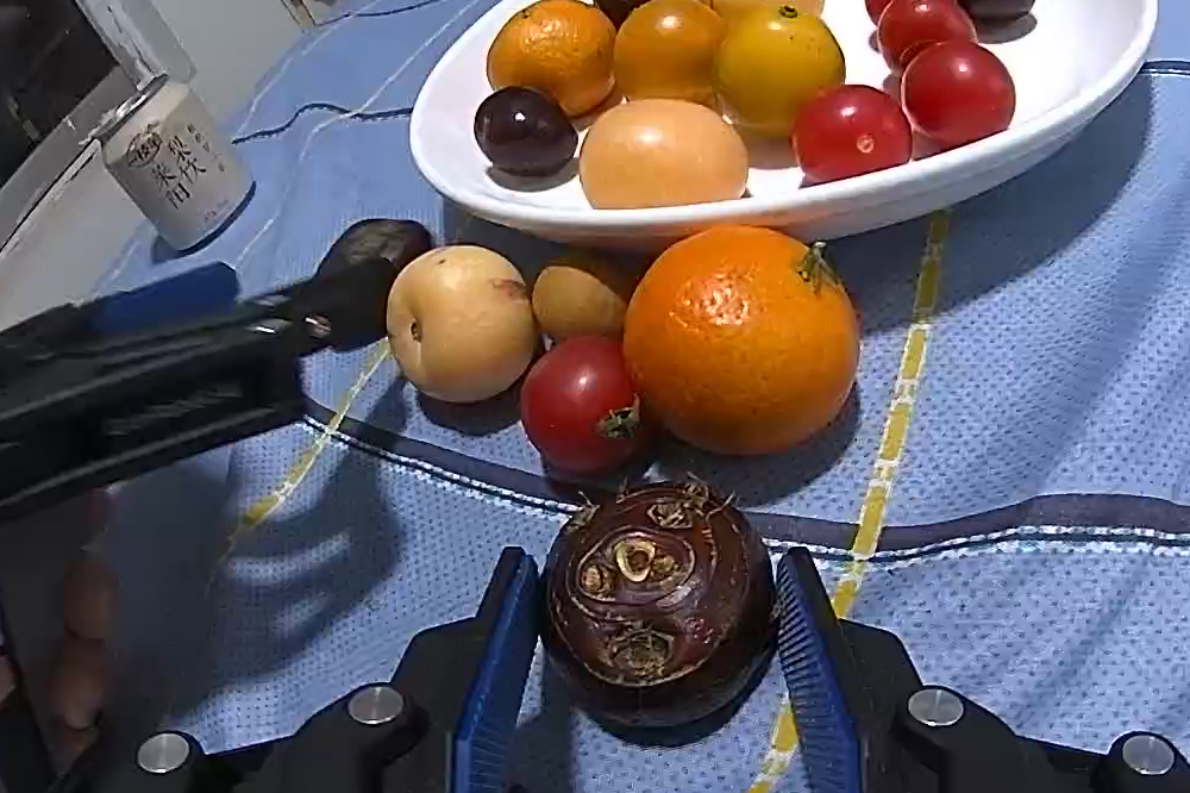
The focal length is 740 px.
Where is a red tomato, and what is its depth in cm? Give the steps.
Location: (582, 403)
Edge pixels: (556, 344), (605, 476)
Size in pixels = √((605 - 556)² + (476 - 344)²) = 141 px
True size ≈ 3.0 cm
Depth = focal length × true size / size in pixels = 740 × 3.0 / 141 = 15.7 cm
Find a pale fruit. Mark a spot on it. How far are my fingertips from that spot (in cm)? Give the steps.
Where the fingertips would meet: pixel (665, 586), depth ≈ 12.9 cm
Pale fruit: pixel (462, 320), depth ≈ 16.3 cm
Forward = object depth - fingertip depth = 16.3 - 12.9 = 3.4 cm
Right of the fingertips ≈ -4.6 cm
Down from the fingertips ≈ -5.1 cm
Distance = √(forward² + right² + down²) = √(3.4² + (-4.6)² + (-5.1)²) = 7.7 cm
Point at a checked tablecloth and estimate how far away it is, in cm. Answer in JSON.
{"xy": [1189, 406], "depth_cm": 11.8}
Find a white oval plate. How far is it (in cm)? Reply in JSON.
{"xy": [1072, 73], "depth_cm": 17.5}
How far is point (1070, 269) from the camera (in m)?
0.15
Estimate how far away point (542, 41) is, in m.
0.22
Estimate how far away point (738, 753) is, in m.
0.11
